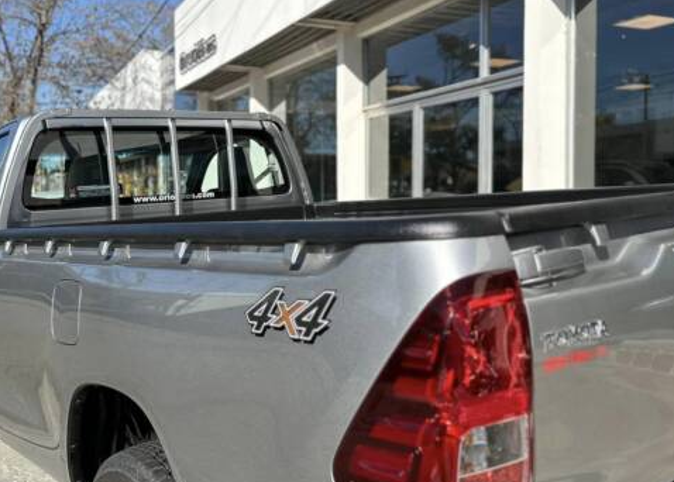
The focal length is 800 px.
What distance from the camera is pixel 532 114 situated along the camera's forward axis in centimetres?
789

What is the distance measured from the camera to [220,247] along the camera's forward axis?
2030 mm

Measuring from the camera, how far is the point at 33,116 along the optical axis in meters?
3.84

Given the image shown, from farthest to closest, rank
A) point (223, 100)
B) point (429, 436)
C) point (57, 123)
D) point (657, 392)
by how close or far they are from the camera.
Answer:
1. point (223, 100)
2. point (57, 123)
3. point (657, 392)
4. point (429, 436)

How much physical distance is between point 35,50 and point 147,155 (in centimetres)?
1754

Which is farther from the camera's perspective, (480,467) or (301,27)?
(301,27)

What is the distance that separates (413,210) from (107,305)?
2232 millimetres

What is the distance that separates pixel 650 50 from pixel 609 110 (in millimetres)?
680

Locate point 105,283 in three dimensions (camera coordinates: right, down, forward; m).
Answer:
(-0.72, 0.13, 2.50)

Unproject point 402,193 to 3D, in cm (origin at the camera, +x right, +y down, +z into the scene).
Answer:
(96, -69, 1170)

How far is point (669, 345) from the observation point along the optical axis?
1926 mm

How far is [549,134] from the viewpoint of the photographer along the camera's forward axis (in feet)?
25.3

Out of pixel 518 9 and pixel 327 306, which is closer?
pixel 327 306

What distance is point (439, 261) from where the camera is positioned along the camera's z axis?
153cm

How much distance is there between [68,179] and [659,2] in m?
5.93

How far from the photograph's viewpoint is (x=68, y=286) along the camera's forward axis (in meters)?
2.73

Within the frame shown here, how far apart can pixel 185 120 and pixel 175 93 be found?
1808 cm

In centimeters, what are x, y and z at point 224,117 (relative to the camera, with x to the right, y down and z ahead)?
(-64, -70, 455)

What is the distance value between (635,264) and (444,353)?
24.4 inches

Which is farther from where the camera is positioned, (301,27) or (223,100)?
(223,100)

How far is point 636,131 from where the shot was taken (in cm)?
774

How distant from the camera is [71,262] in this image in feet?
8.95

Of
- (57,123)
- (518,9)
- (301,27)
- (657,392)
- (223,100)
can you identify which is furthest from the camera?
(223,100)
